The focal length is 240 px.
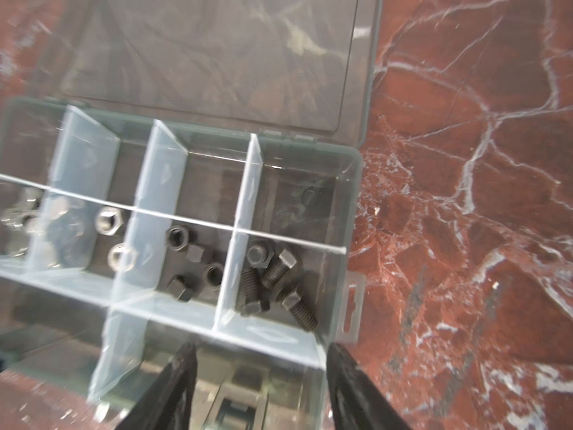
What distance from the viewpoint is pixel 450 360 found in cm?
20.3

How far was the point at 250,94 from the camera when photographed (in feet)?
0.751

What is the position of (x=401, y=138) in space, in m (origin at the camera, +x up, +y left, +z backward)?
(0.062, -0.098, -0.224)

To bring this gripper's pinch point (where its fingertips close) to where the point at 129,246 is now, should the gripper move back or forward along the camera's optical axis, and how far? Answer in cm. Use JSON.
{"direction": "forward", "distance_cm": 6.4}

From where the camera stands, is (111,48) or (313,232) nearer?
(313,232)

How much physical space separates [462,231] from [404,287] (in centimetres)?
6.3

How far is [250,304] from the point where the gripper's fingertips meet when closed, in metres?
0.096

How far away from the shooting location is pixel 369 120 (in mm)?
227

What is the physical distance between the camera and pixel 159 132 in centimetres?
16.8

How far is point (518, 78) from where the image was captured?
23.0 cm

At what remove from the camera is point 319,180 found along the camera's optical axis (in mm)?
217

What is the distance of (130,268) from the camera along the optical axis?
16.4 centimetres

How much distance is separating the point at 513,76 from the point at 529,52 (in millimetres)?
24

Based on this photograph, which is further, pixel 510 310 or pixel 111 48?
pixel 111 48

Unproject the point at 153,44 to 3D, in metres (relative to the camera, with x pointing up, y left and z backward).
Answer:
(0.165, 0.138, -0.237)

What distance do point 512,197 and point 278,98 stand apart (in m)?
0.209

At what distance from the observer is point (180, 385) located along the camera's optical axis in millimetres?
71

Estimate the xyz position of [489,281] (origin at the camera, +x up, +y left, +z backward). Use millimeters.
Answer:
(-49, -157, -210)

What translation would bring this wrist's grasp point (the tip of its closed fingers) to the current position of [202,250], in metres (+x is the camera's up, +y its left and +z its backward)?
(0.024, 0.057, -0.097)

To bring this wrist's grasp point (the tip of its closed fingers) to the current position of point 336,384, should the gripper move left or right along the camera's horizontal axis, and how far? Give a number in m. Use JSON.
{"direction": "right", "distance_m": 0.028}

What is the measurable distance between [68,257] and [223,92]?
7.72 inches

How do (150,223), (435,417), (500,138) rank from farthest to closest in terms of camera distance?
(500,138)
(435,417)
(150,223)

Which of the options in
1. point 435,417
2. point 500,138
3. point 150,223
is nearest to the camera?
point 150,223

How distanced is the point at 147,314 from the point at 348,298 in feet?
0.443

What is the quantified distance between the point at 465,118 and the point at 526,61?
67mm

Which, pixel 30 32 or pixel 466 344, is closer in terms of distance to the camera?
pixel 466 344

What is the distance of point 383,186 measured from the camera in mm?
219
